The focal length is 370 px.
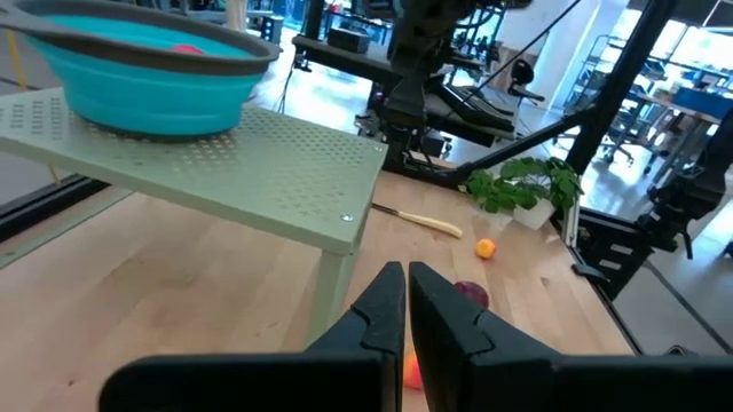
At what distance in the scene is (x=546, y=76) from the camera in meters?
4.716

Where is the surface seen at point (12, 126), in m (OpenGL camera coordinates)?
(-0.263, 0.061, -0.270)

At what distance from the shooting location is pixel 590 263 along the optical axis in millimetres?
810

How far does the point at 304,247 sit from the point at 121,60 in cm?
29.2

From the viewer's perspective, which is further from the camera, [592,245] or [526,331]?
[592,245]

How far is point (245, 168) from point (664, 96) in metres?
5.198

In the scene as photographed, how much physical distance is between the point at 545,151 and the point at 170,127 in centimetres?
68.8

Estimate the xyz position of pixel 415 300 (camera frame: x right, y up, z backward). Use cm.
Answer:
(1.1, -2.2, -9.1)

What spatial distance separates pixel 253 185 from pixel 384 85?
94.1 centimetres

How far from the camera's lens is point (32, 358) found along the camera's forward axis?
0.278 metres

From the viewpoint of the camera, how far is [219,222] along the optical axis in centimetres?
48.2

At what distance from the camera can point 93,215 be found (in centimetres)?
43.2

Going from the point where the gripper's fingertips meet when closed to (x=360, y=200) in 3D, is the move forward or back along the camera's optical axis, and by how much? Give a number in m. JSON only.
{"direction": "forward", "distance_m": 0.192}

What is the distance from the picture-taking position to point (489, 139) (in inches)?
43.85

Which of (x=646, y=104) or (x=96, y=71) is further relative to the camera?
(x=646, y=104)

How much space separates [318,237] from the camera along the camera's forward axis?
0.249 metres

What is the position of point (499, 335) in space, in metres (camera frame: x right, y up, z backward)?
(0.022, -0.022, -0.063)

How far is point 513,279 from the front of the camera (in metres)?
0.542

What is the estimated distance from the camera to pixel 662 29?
2.034 ft

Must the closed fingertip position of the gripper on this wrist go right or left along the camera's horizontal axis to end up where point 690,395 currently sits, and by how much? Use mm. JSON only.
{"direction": "right", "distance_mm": 21}

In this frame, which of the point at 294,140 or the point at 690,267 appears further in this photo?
the point at 690,267

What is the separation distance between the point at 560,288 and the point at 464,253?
0.151 meters

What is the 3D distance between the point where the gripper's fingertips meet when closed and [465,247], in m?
0.500

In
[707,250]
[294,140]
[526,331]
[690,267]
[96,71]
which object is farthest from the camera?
[707,250]

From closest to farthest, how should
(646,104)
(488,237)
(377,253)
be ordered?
(377,253), (488,237), (646,104)

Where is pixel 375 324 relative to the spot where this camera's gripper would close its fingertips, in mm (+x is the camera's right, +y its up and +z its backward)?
(-9, -2, 42)

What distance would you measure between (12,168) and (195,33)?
216.8 centimetres
